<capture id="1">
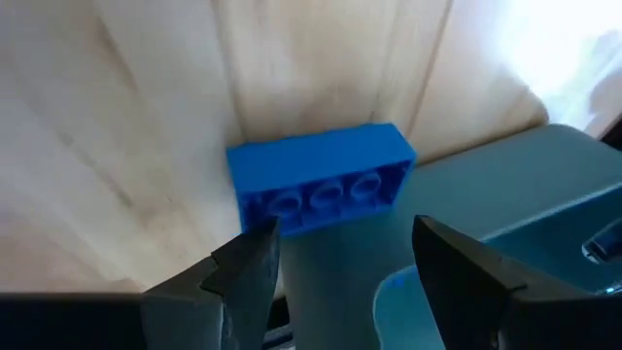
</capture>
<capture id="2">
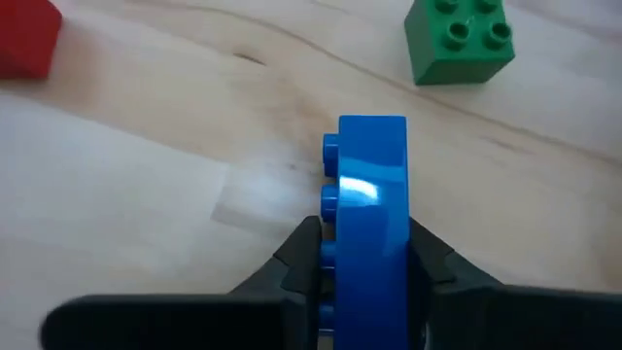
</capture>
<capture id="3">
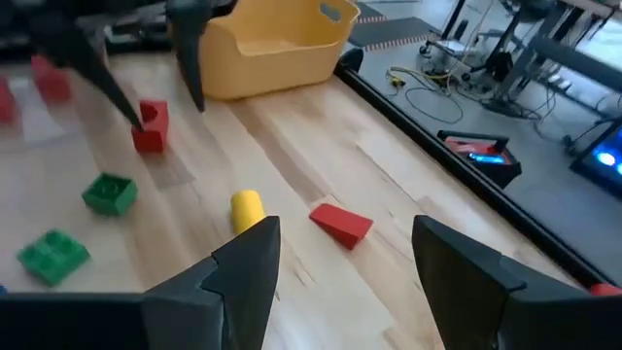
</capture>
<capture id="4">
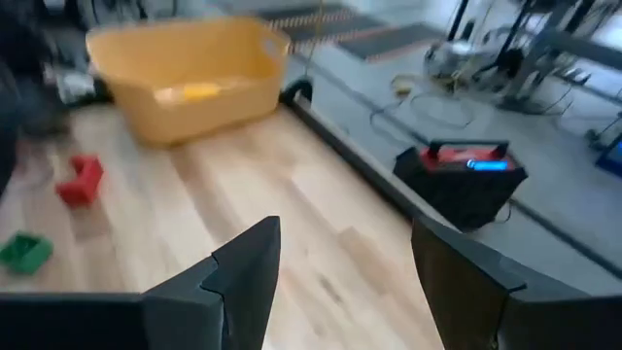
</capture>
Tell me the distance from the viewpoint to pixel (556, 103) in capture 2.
approx. 13.4 cm
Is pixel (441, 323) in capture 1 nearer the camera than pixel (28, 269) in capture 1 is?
yes
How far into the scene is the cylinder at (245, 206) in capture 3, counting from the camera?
approx. 30.5 cm
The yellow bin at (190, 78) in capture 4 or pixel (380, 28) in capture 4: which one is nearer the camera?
the yellow bin at (190, 78) in capture 4
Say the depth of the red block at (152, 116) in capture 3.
approx. 38.0 cm
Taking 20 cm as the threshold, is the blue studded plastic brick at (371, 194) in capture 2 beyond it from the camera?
no
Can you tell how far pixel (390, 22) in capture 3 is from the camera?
approx. 362.0 cm
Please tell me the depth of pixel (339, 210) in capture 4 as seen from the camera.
approx. 42.6 cm
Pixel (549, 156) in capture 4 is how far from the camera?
approx. 214.0 cm
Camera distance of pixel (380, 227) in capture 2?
approx. 8.8 cm
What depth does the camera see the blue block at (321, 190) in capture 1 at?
approx. 10.8 cm
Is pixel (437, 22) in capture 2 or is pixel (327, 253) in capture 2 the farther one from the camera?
pixel (437, 22) in capture 2
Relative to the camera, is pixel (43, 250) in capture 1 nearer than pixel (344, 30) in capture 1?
no
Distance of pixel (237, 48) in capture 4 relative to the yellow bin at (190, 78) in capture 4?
approx. 10.8 cm
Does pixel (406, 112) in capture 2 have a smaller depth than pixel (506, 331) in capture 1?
no
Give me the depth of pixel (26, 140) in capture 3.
approx. 33.6 cm
